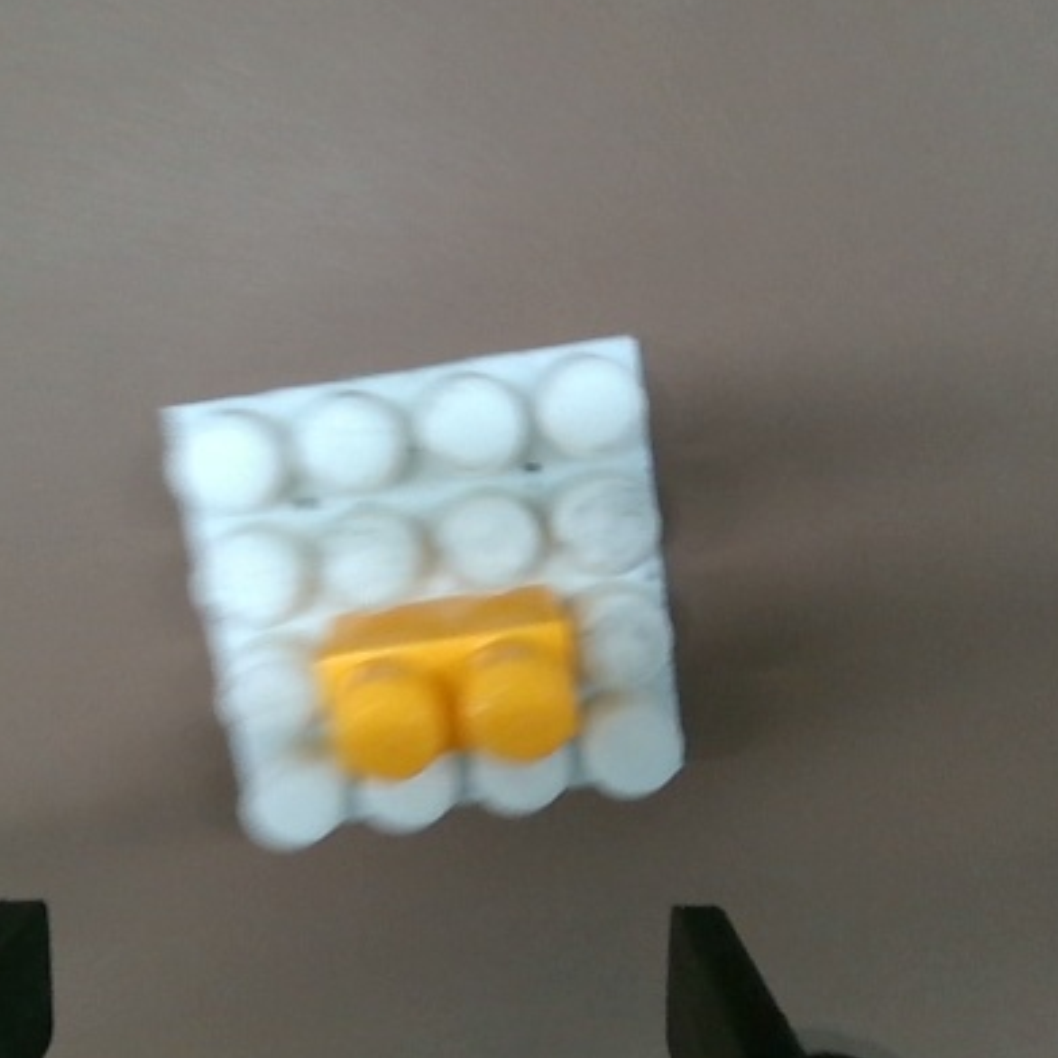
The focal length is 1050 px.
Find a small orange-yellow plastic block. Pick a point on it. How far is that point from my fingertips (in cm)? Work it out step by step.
Where the fingertips would meet: at (364, 927), depth: about 16.4 cm
Small orange-yellow plastic block: at (426, 680), depth: about 25.3 cm
Forward = object depth - fingertip depth = 25.3 - 16.4 = 8.9 cm
Right of the fingertips: about 0.9 cm
Down from the fingertips: about -2.6 cm
Distance = sqrt(forward^2 + right^2 + down^2) = sqrt(8.9^2 + 0.9^2 + (-2.6)^2) = 9.3 cm
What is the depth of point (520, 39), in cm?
26.7
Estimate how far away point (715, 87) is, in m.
0.271
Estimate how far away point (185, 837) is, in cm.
31.3
